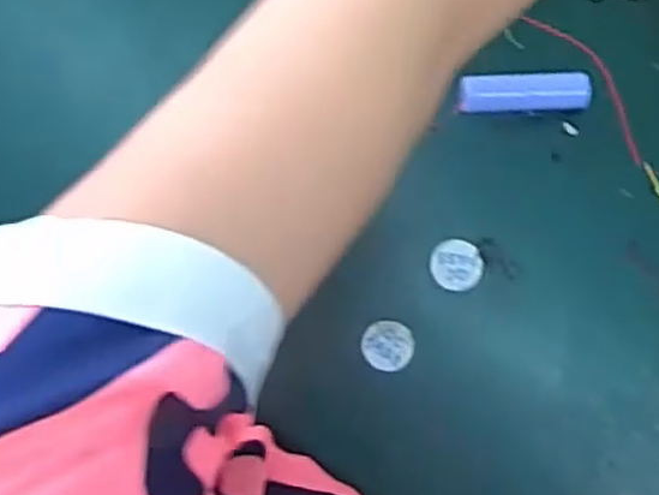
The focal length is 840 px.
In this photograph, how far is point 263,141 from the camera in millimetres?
247

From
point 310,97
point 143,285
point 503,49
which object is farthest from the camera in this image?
point 503,49

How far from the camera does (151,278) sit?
0.21 meters

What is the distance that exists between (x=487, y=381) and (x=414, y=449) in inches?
2.23

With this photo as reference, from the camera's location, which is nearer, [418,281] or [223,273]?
[223,273]

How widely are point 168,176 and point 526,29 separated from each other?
0.28m

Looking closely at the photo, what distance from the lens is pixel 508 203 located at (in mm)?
461

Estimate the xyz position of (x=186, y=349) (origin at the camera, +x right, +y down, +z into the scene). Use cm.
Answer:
(-3.3, 2.4, 19.9)

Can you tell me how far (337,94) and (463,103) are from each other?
0.20 m

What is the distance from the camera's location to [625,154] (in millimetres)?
453

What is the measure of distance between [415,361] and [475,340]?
0.04 m

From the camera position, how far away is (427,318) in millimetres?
465

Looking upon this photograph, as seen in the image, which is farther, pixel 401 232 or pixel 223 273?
pixel 401 232

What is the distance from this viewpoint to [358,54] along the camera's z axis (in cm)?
25.6

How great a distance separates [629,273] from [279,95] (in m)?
0.28

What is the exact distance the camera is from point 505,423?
1.527 feet

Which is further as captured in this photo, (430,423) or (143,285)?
(430,423)

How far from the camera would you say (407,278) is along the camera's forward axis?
0.46 meters

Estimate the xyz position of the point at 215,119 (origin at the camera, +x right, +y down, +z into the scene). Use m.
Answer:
(-0.032, -0.037, 0.245)

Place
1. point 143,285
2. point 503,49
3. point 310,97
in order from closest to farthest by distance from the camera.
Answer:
point 143,285 < point 310,97 < point 503,49

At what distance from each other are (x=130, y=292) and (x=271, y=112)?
75 mm

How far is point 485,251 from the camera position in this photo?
1.493 ft

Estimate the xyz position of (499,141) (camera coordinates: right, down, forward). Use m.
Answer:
(0.094, -0.058, 0.455)
